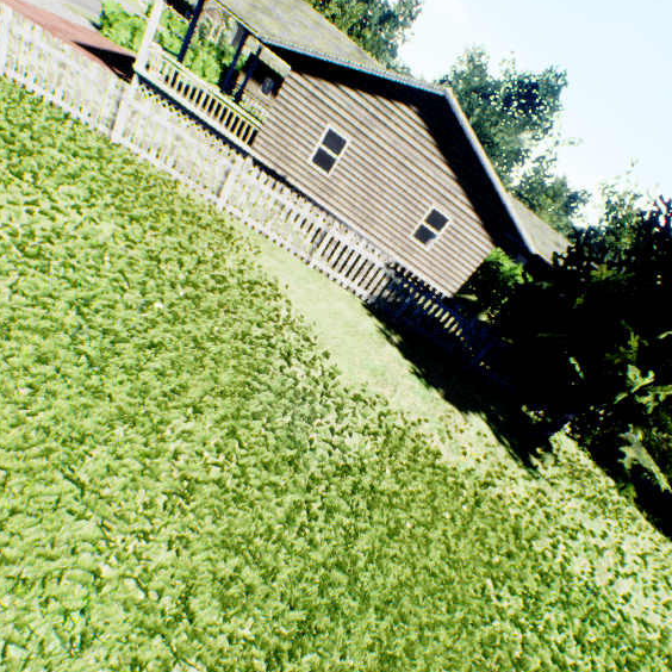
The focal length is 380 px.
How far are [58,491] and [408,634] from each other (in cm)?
301

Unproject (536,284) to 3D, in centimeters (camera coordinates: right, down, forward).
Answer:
(397, -101, 742)

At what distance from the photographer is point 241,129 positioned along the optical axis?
1837 cm

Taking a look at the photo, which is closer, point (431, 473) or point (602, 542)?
point (431, 473)

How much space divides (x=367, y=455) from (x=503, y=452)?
4.01 m

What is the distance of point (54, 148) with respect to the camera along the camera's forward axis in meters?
6.49

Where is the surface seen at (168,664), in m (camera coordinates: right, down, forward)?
(-1.00, 1.98, 2.27)

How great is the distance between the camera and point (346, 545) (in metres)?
3.60

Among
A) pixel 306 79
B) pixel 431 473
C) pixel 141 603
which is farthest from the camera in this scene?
pixel 306 79

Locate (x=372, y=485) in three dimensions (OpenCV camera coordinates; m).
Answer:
(0.44, 1.79, 4.49)

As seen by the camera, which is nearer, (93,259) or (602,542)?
(93,259)

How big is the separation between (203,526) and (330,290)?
255 inches

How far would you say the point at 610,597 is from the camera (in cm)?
559

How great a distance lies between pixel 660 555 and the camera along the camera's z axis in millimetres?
8077

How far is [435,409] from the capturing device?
23.6 ft

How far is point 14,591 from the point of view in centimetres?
216

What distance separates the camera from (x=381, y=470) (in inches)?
189

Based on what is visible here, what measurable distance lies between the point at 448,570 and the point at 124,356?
4.13 metres

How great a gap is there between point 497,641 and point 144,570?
11.7 feet

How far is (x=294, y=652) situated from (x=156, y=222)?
625cm

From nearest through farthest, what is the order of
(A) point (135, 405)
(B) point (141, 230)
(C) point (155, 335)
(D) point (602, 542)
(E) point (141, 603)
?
(E) point (141, 603) < (A) point (135, 405) < (C) point (155, 335) < (B) point (141, 230) < (D) point (602, 542)

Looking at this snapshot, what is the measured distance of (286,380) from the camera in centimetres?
515

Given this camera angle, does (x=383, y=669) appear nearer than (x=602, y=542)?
Yes
